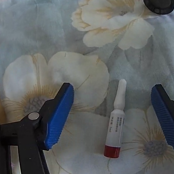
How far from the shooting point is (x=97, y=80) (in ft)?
0.51

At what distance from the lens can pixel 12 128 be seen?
0.09m

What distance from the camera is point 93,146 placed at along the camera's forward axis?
13.6 centimetres

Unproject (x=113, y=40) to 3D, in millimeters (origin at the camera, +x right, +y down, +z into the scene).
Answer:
(28, -51, 160)

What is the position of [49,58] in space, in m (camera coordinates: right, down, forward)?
(-0.042, -0.030, 0.167)

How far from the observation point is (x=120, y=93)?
139mm

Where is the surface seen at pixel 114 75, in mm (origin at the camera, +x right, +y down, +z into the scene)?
(27, -11, 152)

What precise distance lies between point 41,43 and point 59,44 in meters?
0.02

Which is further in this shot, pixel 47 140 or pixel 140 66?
pixel 140 66

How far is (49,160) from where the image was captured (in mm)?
142

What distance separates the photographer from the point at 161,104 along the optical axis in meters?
0.10

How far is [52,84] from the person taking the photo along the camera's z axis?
0.16 metres

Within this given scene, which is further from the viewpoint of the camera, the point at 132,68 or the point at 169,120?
the point at 132,68

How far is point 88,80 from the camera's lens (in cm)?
15.6

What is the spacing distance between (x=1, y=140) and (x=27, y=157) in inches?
1.05

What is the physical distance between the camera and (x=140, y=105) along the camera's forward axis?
0.457ft

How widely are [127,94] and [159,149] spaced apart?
0.06 metres

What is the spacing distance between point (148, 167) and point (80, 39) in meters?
0.15

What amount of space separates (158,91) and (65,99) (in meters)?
0.07

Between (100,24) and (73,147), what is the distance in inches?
5.36
